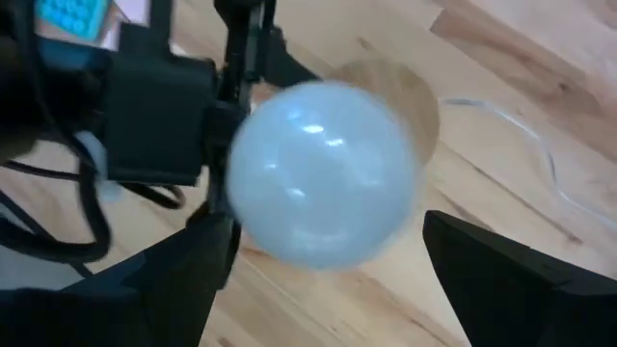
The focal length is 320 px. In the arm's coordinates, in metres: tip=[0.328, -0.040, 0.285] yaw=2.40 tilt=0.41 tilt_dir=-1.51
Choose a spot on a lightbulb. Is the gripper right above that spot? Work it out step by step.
Lightbulb: at (323, 173)
Going straight down, the gripper lands at: (337, 226)
Error right in the picture ~ -0.001 m
Error up in the picture ~ 0.019 m
Picture right, in the arm's axes = (cos(yaw), sin(yaw)) = (cos(2.40), sin(2.40)) = (-0.737, 0.675)
Picture up, in the arm's axes = (-sin(yaw), cos(yaw)) = (-0.675, -0.737)
Move = error right * picture right + error up * picture up = -0.001 * (-0.737, 0.675) + 0.019 * (-0.675, -0.737) = (-0.012, -0.015) m
New position = tip + move = (0.328, -0.040) + (-0.012, -0.015) = (0.316, -0.055) m
Distance to move = sqrt((-0.012)**2 + (-0.015)**2) = 0.019 m
Lined up (within 0.02 m)? 0.019 < 0.02, so yes
